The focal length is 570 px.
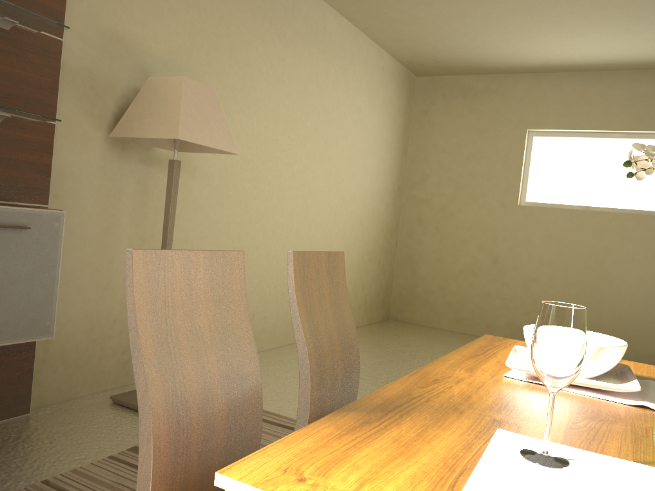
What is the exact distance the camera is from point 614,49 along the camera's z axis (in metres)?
5.32

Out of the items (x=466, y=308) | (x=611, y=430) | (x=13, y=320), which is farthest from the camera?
(x=466, y=308)

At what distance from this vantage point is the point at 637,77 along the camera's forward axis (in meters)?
5.83

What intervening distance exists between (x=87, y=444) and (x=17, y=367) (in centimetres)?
55

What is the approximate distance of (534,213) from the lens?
20.6ft

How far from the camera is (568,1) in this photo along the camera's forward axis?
14.4ft

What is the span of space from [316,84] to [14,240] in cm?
320

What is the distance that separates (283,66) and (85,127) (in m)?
1.93

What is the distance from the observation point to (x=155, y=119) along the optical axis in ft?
9.62

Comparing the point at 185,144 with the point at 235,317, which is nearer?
the point at 235,317

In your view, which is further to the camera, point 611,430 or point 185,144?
point 185,144

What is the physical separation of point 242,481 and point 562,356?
0.47 metres

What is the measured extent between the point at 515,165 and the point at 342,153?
2.14 m

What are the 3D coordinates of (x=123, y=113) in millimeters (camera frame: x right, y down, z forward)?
(-1139, -740, 3190)

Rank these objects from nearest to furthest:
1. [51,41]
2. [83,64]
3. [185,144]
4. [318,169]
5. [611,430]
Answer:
[611,430], [51,41], [83,64], [185,144], [318,169]

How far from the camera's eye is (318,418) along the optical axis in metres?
1.63

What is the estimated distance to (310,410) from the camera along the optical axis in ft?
5.16

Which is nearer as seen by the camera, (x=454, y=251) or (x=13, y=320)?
(x=13, y=320)

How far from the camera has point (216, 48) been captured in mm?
3791

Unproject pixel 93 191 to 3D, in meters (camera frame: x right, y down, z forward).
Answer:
(-1.26, -0.29, 3.08)

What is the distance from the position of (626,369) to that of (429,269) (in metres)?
5.44

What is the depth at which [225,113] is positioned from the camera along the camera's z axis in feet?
13.0

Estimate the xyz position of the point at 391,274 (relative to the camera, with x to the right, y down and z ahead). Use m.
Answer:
(0.78, 0.36, 6.98)
